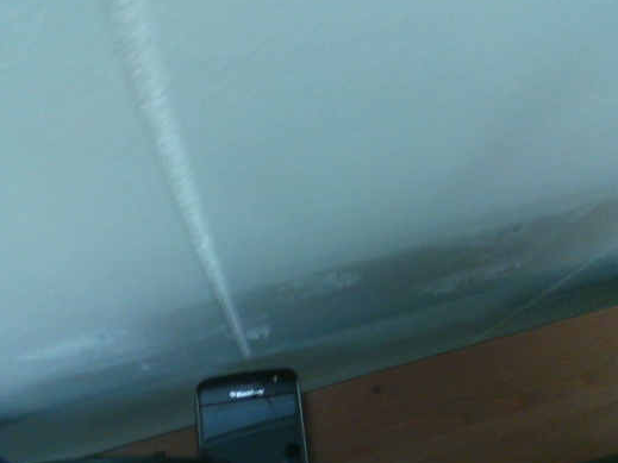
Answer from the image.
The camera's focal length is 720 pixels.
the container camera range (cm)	No container in this image.
lens-to-spot at pixel (263, 387) distance (cm)	39.8
the Blackberry phone observed depth (cm)	38.8
